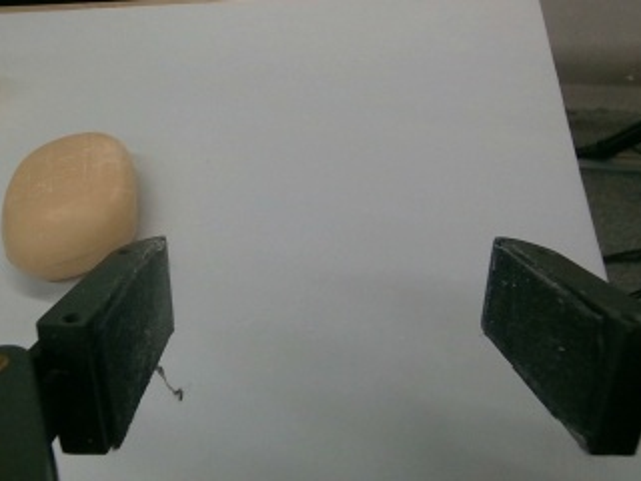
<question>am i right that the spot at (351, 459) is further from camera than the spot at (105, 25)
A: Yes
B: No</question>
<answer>B</answer>
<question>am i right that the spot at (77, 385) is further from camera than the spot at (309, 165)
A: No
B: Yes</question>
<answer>A</answer>
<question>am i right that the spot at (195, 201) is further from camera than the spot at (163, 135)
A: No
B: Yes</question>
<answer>A</answer>
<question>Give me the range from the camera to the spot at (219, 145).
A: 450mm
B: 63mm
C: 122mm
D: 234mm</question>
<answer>D</answer>
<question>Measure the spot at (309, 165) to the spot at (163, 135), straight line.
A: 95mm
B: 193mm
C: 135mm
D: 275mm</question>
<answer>A</answer>
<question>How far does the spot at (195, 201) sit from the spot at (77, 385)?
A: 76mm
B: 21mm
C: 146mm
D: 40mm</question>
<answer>C</answer>
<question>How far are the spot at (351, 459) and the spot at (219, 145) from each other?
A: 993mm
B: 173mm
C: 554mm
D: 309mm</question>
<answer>B</answer>
